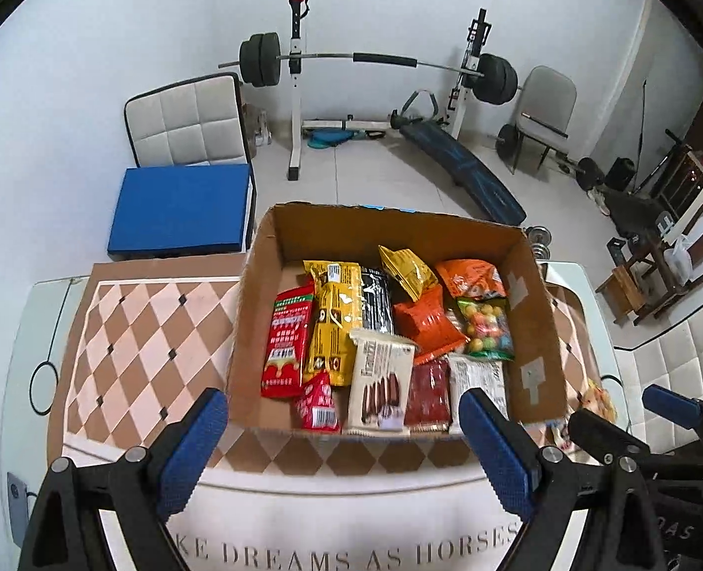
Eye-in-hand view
Q1. Next: the spot at pixel <295, 220> or the spot at pixel <559, 368>, which is closer to the camera?
A1. The spot at pixel <559, 368>

Q2. Please report the distance between the lens and the spot at pixel <421, 228>.
A2. 34.3cm

Q3. distance from camera to the spot at pixel <560, 139>?
A3. 148.3cm

Q4. Q: distance between the spot at pixel <559, 368> and the spot at pixel <421, 228>?
A4. 21.7cm

Q5. Where along the depth axis is the spot at pixel <137, 329>, counting from the camera?
A5. 33.5cm

Q6. How far into the scene is the spot at pixel <271, 329>, counting from the camera?
A6. 33.4cm

